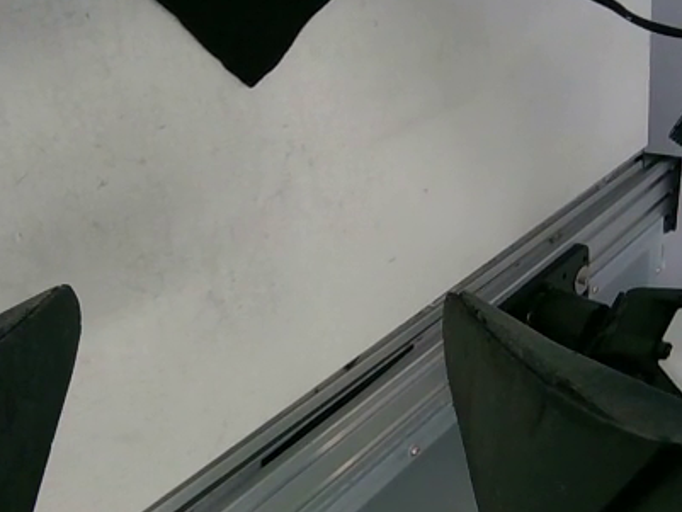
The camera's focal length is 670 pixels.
farther one between the spot at pixel x=660, y=0 and the spot at pixel x=2, y=145 ... The spot at pixel x=660, y=0
depth order the spot at pixel x=230, y=31 vs the spot at pixel x=381, y=254 - farther ... The spot at pixel x=381, y=254
est. distance the spot at pixel x=463, y=11 to the spot at pixel x=2, y=145 ... 13.2 inches
depth to the spot at pixel x=303, y=499 ... 19.0 inches
true distance the spot at pixel x=381, y=254 to the spot at pixel x=660, y=0 ... 17.7 inches
